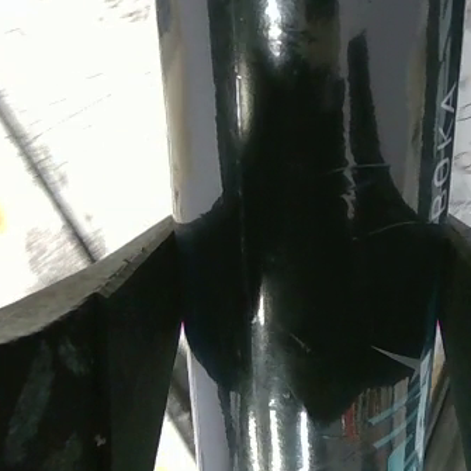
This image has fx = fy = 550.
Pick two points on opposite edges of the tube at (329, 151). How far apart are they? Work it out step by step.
True size ≈ 5.7 cm
Edges: (170, 151), (450, 151)
Size in pixels = 450 - 170 = 280 px
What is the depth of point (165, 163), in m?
0.29
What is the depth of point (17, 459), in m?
0.07
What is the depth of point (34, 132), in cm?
33.8
